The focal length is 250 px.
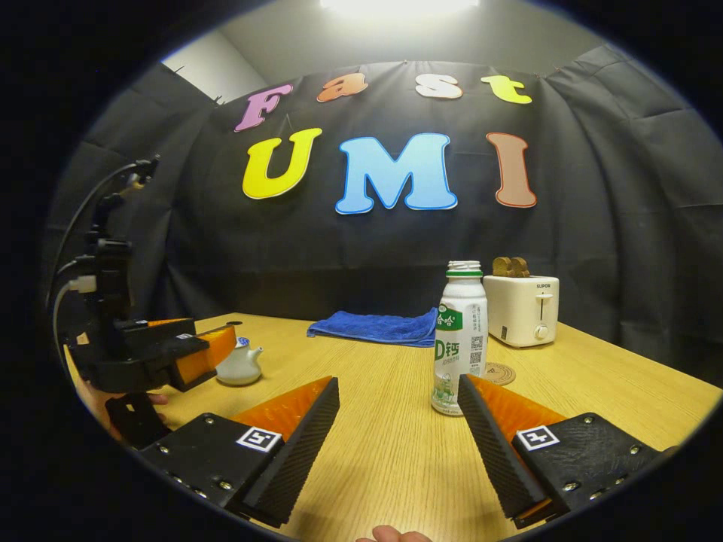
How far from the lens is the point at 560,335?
42.0 cm

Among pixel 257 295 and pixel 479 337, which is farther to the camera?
pixel 257 295

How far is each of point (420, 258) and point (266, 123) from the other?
926 mm

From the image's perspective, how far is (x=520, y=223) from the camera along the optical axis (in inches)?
23.18

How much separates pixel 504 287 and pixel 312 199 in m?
0.613

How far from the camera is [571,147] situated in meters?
0.511

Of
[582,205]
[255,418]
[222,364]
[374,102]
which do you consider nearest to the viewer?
[255,418]

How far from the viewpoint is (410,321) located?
581 mm

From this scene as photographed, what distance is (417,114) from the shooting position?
0.656m

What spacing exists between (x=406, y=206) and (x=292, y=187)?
0.385 metres

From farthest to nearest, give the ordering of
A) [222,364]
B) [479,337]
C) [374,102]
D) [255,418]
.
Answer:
[374,102], [222,364], [479,337], [255,418]

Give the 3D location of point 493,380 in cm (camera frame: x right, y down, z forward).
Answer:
(19.6, 19.3, 29.1)

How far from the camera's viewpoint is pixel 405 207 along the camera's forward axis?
651 millimetres

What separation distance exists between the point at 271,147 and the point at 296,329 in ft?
2.468

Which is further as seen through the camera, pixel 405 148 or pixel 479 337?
pixel 405 148

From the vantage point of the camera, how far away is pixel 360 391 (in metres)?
0.310

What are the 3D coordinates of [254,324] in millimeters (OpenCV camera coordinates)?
(-343, 188, 692)

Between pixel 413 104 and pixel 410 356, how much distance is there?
0.919 meters

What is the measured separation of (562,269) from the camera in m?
0.549

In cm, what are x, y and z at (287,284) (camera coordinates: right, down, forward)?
(-24.6, 5.0, 76.3)

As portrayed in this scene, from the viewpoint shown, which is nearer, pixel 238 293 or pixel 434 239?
pixel 434 239

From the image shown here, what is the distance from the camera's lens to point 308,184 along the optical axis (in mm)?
722

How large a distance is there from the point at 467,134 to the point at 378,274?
605 mm
